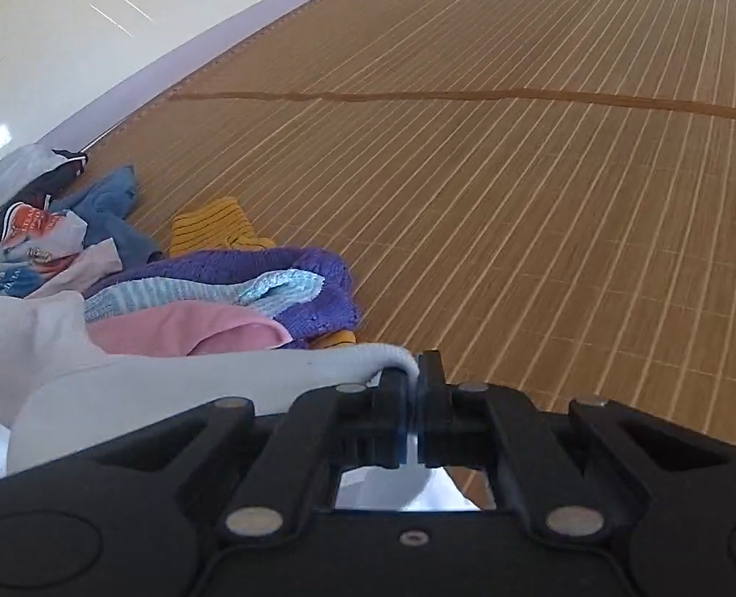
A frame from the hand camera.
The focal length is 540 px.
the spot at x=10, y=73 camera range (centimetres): 98.6
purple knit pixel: x=329, y=312
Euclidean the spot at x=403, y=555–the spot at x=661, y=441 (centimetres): 4.8
